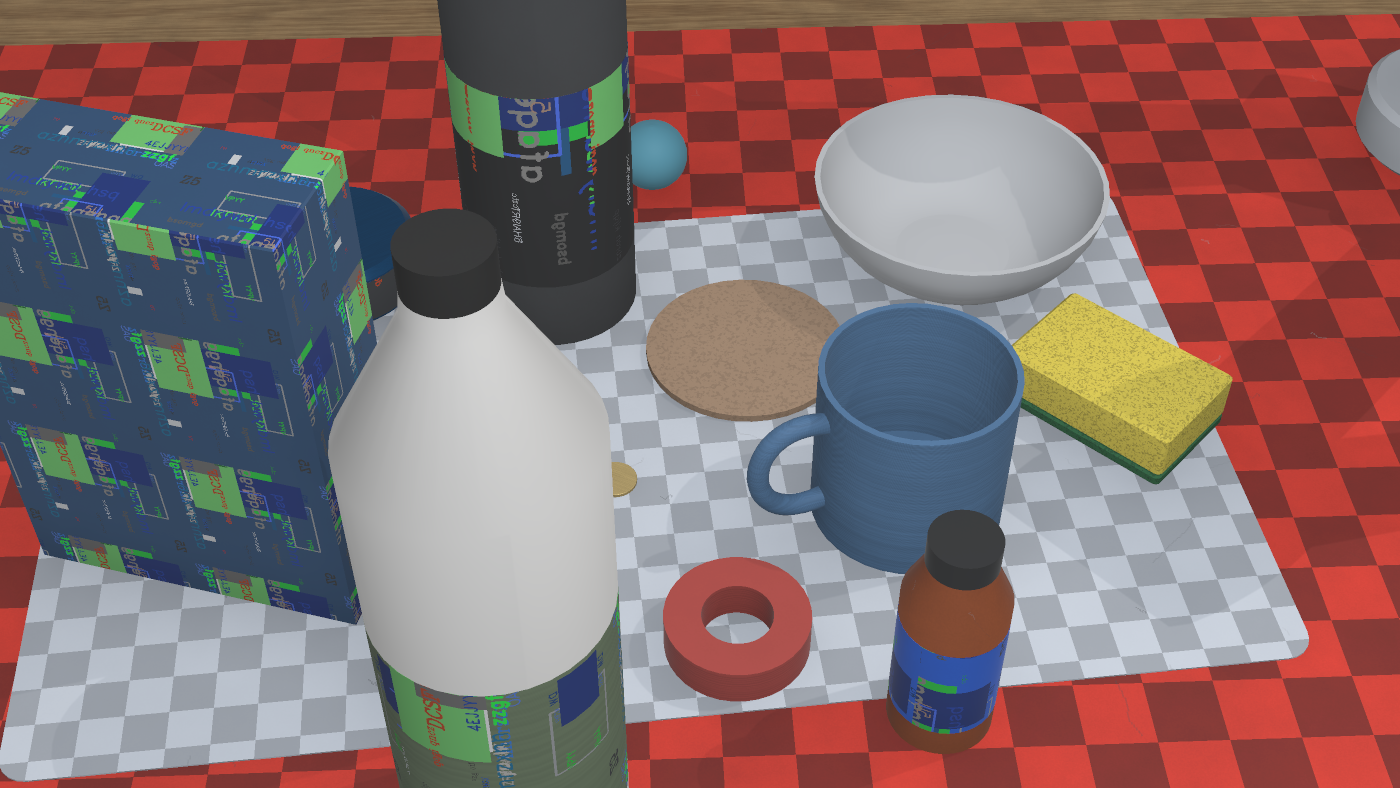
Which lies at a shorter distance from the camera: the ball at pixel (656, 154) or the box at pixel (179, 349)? The box is in front.
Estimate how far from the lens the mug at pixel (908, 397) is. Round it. 86 centimetres, roughly.
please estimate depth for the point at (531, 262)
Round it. 88 centimetres or so.
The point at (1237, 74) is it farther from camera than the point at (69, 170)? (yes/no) yes
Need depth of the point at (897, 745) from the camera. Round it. About 75 centimetres.
